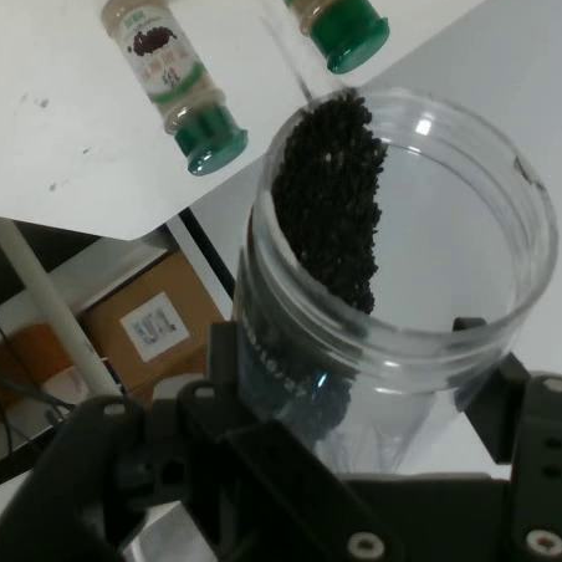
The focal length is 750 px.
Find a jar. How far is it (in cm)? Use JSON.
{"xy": [170, 71], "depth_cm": 39.5}
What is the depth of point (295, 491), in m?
0.104
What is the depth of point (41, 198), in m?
0.589
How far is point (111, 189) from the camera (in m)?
0.659
